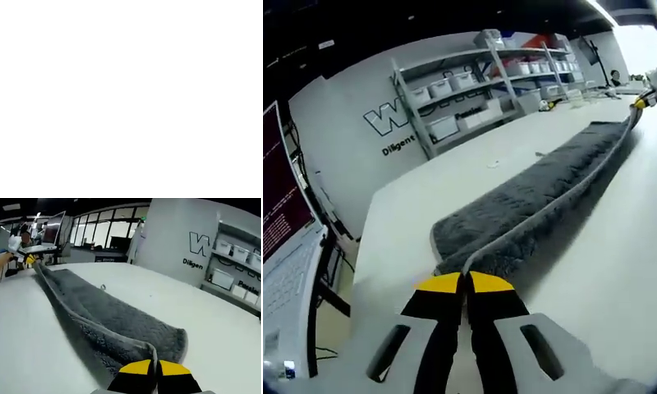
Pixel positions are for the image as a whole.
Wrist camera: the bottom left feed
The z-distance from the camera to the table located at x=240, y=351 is 9.2 inches.
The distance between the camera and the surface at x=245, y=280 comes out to 65.2 inches.
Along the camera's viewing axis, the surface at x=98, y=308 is 13.6 inches out.
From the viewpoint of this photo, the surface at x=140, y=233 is 100.2 inches away.
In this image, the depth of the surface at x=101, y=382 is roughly 5.7 inches.
